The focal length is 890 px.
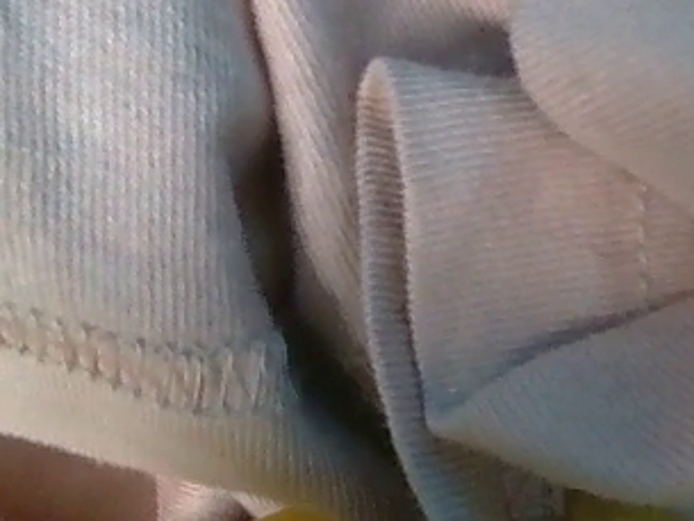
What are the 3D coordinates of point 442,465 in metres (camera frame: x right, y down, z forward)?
(0.008, 0.017, 0.075)

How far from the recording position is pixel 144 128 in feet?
0.231

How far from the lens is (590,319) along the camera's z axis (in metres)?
0.071

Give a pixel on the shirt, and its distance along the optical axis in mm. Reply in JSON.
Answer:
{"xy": [449, 335], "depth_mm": 72}

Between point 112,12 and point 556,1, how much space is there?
3.5 cm

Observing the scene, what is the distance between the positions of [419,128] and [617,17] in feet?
0.059

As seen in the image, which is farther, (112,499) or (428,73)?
(112,499)

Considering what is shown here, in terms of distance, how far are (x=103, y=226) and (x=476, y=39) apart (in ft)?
0.116

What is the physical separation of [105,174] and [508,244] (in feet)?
0.105

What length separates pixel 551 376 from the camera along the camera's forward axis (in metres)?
0.069

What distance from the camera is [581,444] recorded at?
67 millimetres

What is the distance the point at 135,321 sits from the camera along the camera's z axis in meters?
0.071

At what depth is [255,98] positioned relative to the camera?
7.5 cm

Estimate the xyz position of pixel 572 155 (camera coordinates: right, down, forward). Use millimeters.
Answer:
(19, -9, 72)

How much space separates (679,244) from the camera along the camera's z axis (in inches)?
2.78

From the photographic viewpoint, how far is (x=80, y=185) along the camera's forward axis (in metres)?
0.070

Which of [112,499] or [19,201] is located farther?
[112,499]
